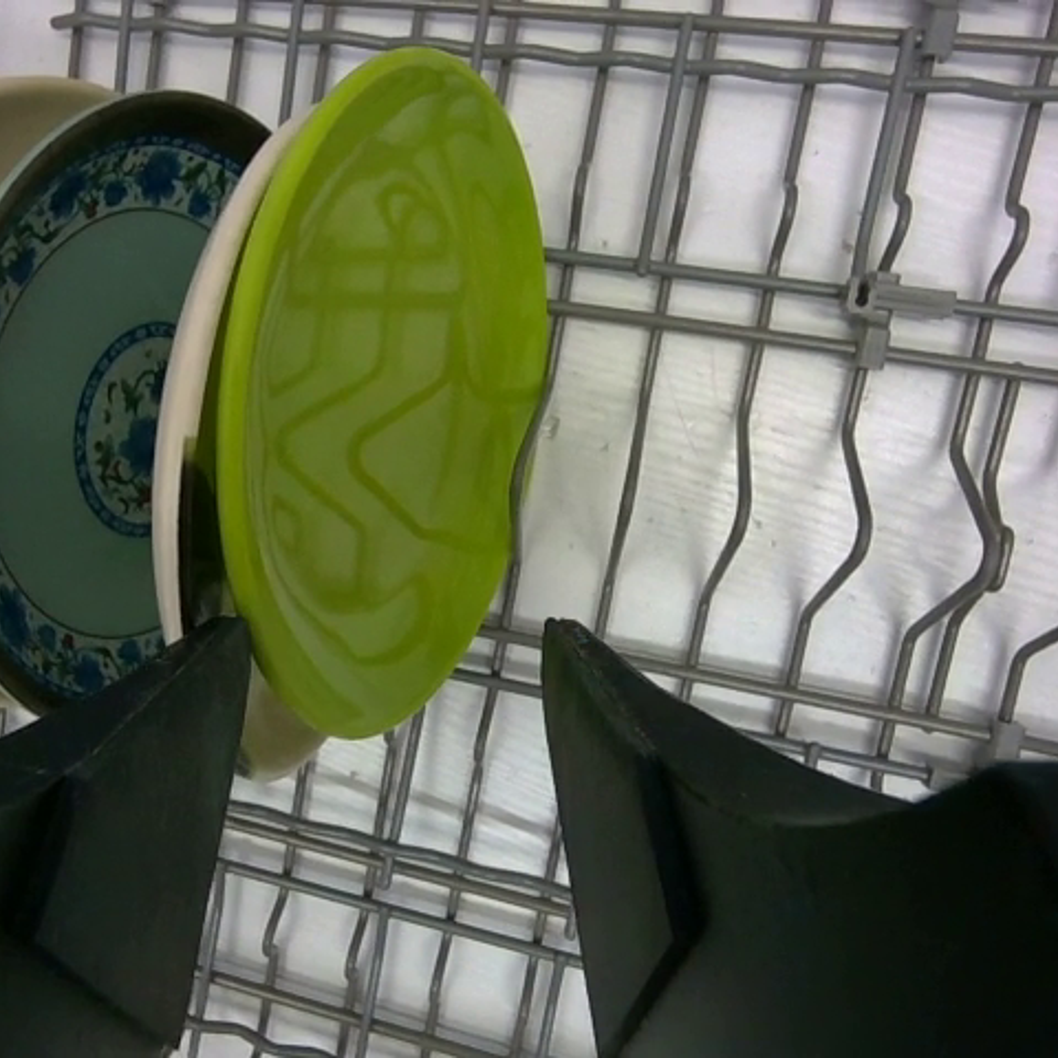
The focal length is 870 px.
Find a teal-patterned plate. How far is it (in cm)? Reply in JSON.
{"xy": [58, 314], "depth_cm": 17.6}
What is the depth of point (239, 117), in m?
0.19
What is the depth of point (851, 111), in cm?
23.5
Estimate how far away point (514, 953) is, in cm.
27.9
